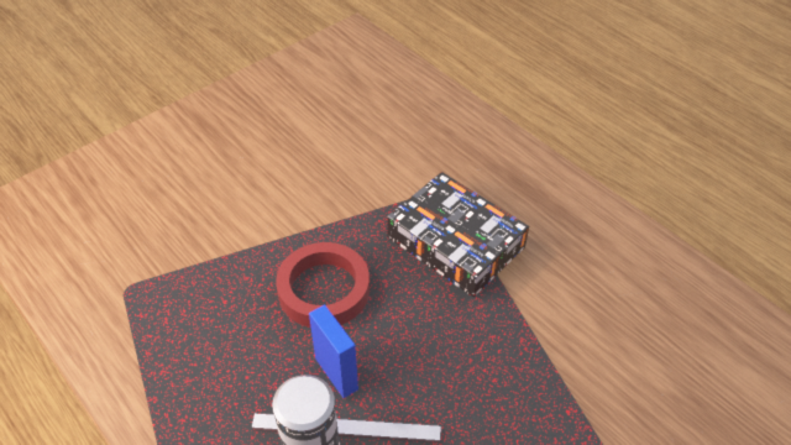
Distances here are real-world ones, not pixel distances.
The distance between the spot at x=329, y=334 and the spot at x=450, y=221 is 233 mm.
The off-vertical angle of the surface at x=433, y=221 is 90 degrees.
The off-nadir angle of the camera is 41 degrees.
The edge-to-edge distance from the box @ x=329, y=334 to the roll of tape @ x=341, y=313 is 30 mm.
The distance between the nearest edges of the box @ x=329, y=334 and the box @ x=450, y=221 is 161 mm.
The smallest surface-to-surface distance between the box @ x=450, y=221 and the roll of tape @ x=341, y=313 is 55 mm.
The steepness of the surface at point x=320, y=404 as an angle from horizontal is 1 degree.
